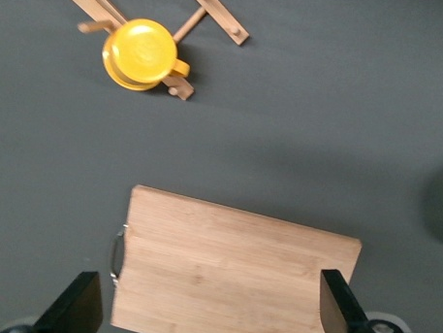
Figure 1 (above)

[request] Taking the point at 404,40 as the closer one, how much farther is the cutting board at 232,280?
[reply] About 10.6 cm
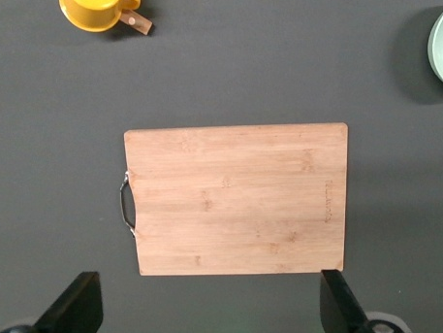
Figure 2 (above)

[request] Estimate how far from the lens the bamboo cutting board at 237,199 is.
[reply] About 58.1 cm
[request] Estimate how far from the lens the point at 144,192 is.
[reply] About 58.9 cm
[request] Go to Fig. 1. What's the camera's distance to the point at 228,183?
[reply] About 53.3 cm
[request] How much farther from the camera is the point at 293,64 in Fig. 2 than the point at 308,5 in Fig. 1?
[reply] 7.6 cm
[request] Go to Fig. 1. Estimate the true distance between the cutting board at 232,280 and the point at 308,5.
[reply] About 39.4 cm
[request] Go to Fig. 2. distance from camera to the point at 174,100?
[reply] About 55.9 cm
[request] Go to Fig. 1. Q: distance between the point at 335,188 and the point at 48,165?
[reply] About 41.5 cm
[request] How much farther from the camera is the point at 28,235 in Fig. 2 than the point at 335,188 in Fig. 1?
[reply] 11.6 cm
